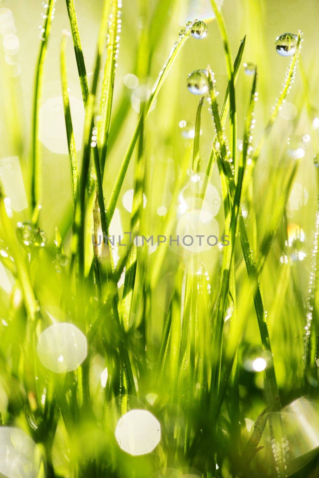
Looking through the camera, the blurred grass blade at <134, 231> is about 3 inches away.
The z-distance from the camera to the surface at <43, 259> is 3 inches.
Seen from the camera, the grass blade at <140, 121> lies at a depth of 3 inches.
